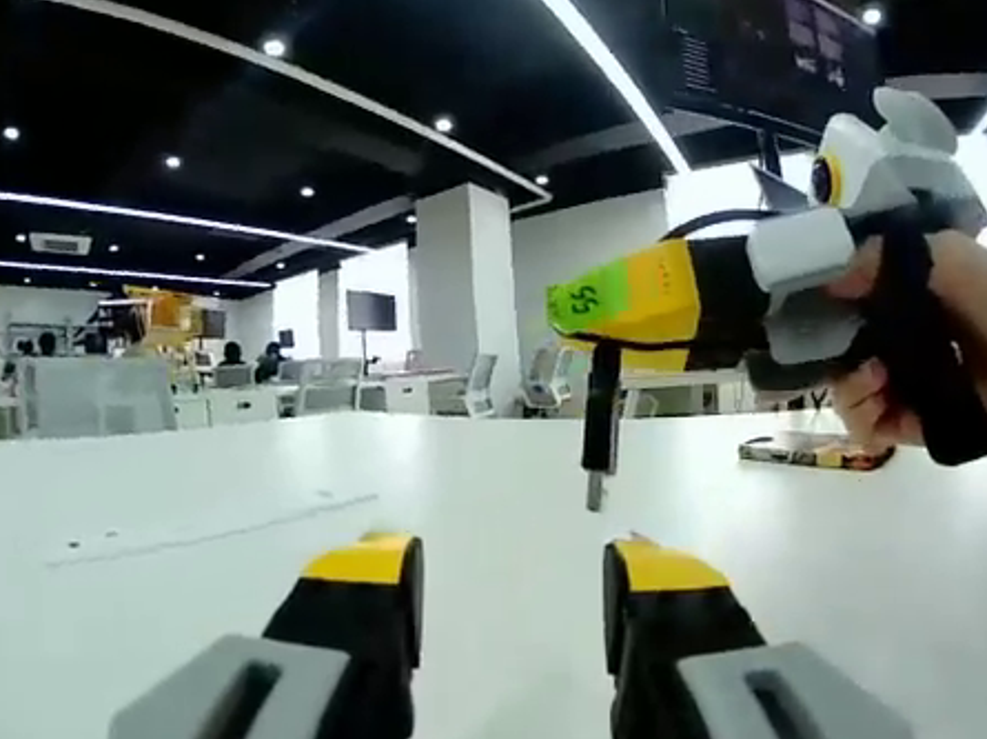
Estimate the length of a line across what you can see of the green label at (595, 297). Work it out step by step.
Actual size ≈ 2.8 cm
Edges: (548, 317), (627, 285)
Apparent size = √((627 − 548)² + (317 − 285)²) = 85 px
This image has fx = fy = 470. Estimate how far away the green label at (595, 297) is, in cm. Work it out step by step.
Depth = focal length × actual size / apparent size = 470 × 2.8 / 85 = 15.5 cm
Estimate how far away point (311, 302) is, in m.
6.079
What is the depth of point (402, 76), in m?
3.074
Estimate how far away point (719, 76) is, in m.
0.627
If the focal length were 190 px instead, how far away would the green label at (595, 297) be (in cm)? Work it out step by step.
Depth = focal length × actual size / apparent size = 190 × 2.8 / 85 = 6.3 cm
